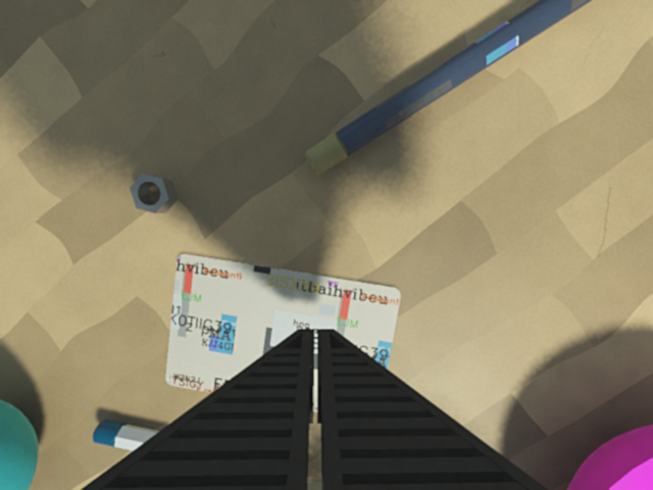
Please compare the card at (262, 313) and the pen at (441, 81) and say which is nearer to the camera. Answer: The pen sits closer.
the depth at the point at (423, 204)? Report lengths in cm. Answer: Around 11.6 centimetres.
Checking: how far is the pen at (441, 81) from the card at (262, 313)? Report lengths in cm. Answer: About 10.2 centimetres.
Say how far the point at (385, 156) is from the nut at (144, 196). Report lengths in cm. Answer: Around 8.9 centimetres, point to point.
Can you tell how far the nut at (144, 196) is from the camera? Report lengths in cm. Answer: Close to 11.9 centimetres.
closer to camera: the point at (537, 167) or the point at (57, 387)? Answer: The point at (537, 167) is closest.
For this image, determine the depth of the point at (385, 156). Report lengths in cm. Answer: 11.5 centimetres or so.
